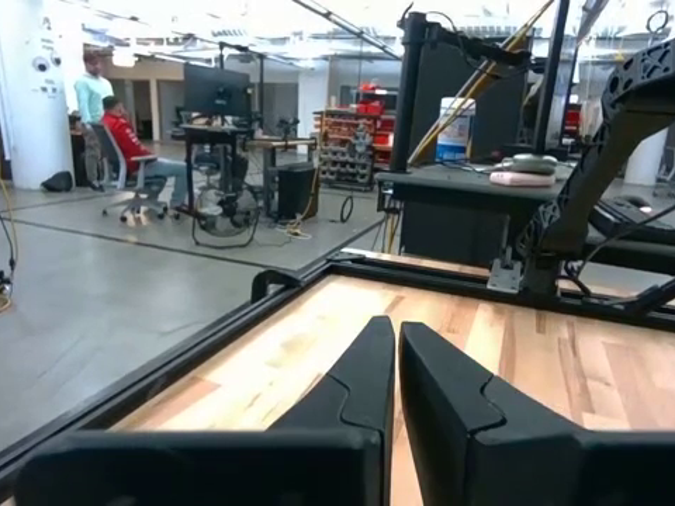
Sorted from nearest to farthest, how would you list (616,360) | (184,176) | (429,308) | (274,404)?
(274,404) → (616,360) → (429,308) → (184,176)

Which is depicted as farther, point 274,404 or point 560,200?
point 560,200

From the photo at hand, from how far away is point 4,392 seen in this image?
5.651 feet

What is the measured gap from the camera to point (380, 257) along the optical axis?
873 millimetres

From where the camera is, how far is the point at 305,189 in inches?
146.62

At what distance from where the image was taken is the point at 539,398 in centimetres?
47.4

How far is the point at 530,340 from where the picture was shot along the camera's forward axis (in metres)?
0.593

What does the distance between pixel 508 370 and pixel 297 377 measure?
0.805 ft

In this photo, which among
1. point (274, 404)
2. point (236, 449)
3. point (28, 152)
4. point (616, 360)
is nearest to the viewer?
point (236, 449)

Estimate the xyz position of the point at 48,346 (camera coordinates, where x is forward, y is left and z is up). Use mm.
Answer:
(2029, 1265, -411)

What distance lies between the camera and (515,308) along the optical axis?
2.265ft

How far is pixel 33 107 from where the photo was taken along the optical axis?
13.868ft

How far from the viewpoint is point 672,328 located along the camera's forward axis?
0.625 metres

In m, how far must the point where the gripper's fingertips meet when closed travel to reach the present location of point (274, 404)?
0.380

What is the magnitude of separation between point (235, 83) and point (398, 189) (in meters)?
2.979

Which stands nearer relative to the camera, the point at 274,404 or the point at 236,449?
the point at 236,449

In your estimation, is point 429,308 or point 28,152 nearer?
point 429,308

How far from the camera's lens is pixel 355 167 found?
4.445 m

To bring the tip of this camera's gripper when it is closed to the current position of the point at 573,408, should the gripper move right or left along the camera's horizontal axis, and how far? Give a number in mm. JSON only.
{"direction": "right", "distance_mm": 229}

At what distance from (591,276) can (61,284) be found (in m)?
2.785

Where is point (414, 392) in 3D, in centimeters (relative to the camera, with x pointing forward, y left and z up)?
(8.6, -1.5, -2.7)

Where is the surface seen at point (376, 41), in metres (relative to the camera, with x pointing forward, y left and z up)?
(4.644, -0.401, 2.162)

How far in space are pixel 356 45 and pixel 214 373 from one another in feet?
15.813

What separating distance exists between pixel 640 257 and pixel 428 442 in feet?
3.143

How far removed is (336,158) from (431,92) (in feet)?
10.749

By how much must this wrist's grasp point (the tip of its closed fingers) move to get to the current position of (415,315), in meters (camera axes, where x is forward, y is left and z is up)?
(0.551, -0.100, -0.071)

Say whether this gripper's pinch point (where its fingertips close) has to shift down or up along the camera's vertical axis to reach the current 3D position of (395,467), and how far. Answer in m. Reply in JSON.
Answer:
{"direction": "down", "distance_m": 0.160}
